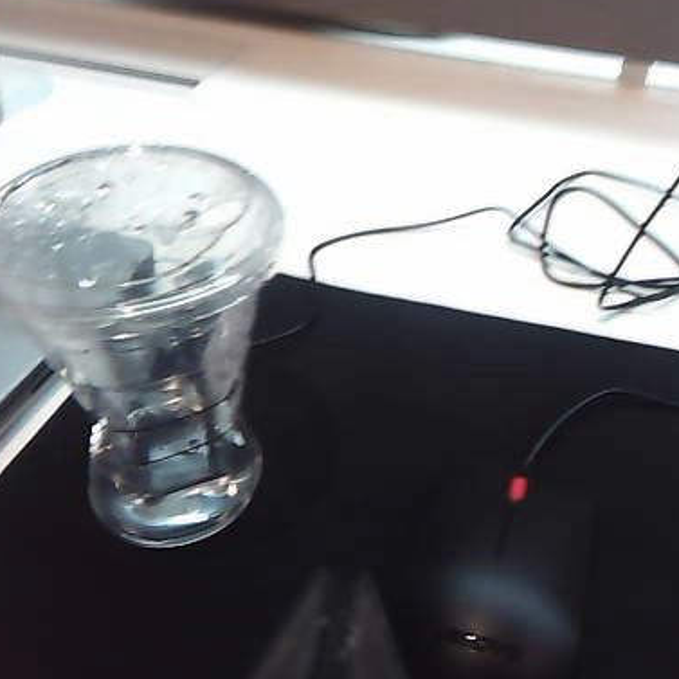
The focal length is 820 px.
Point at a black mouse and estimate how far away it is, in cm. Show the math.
Location: (487, 589)
Opposite edges: (385, 589), (582, 609)
Size in the image = sqrt((582 - 385)**2 + (609 - 589)**2) = 198 px
Real size ~ 6.8 cm
Depth = focal length * real size / size in the image = 820 * 6.8 / 198 = 28.2 cm
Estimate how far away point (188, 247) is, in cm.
24.0
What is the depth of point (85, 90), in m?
0.62
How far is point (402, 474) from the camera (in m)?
0.33
